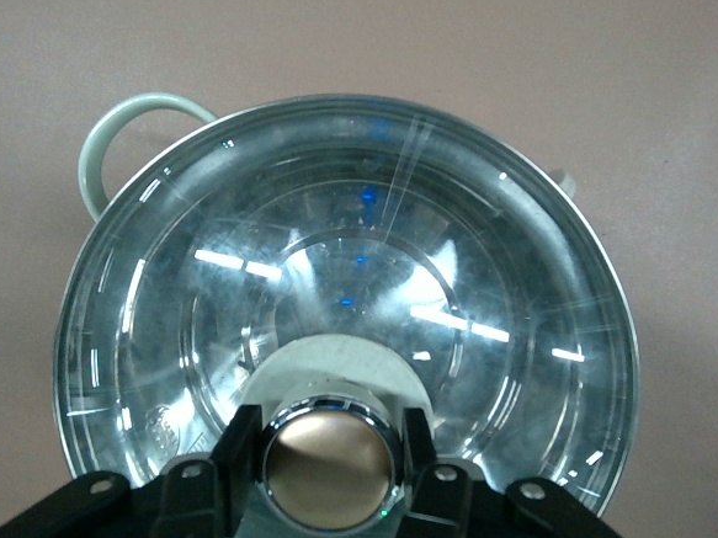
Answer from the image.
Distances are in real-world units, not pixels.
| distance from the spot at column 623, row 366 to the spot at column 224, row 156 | 7.0 inches |
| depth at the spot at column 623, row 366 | 7.3 inches |
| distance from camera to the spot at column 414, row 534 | 3.4 inches |
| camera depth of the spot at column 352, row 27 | 12.2 inches |
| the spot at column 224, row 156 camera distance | 7.4 inches |
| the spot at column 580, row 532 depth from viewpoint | 3.7 inches |
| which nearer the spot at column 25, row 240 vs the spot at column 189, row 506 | the spot at column 189, row 506 |
